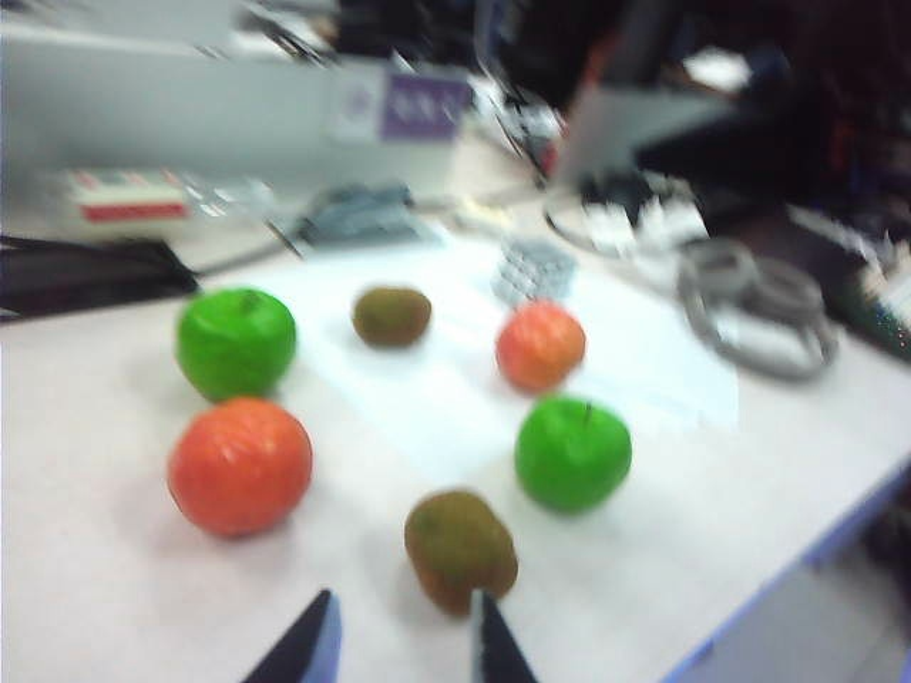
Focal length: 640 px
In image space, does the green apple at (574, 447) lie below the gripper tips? No
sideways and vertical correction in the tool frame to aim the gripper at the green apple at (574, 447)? Right by 74mm, down by 176mm
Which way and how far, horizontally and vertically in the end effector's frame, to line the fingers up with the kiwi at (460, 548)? Right by 4mm, down by 185mm
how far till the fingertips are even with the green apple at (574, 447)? 261mm
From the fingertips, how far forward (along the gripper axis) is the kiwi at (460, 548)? 185mm
